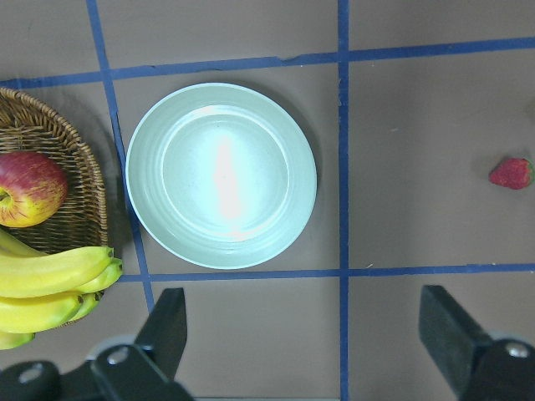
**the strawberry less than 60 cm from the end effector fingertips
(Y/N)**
Y

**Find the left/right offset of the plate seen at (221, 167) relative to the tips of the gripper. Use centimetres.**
left by 7.2

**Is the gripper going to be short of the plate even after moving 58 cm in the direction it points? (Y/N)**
N

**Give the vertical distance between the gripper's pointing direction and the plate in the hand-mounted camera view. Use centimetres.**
up by 1.9

